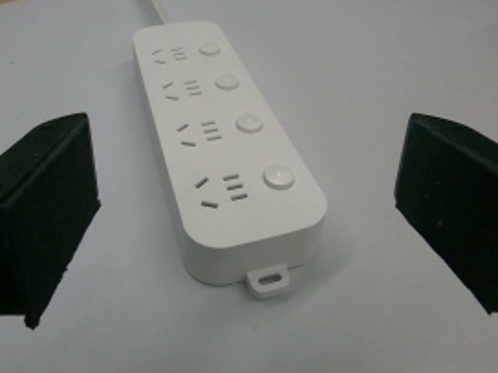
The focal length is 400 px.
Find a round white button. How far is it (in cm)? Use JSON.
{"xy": [277, 174], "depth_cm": 19.2}
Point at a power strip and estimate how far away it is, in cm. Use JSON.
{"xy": [248, 196], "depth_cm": 18.6}
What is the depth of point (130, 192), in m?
0.230
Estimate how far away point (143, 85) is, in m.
0.254
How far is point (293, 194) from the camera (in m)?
0.186
